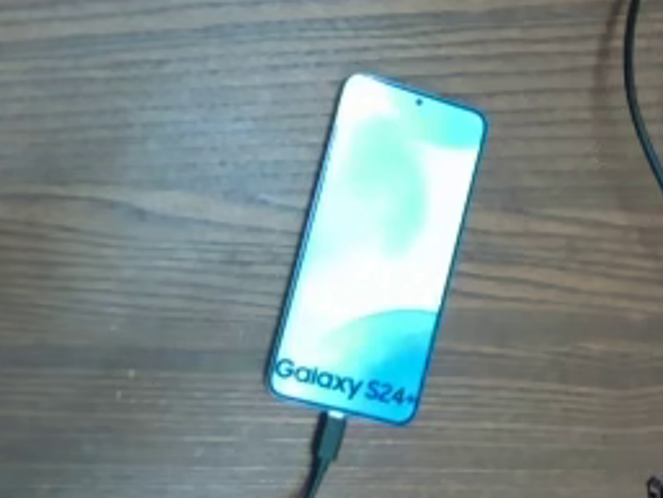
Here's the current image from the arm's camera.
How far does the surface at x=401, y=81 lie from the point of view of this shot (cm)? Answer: About 41.3 cm.
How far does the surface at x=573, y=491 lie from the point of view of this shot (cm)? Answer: About 44.7 cm.
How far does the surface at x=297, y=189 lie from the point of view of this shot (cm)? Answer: About 40.2 cm.
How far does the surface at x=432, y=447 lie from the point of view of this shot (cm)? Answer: About 42.5 cm.
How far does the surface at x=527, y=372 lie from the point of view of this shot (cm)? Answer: About 43.8 cm.
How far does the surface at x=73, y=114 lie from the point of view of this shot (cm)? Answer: About 37.3 cm.
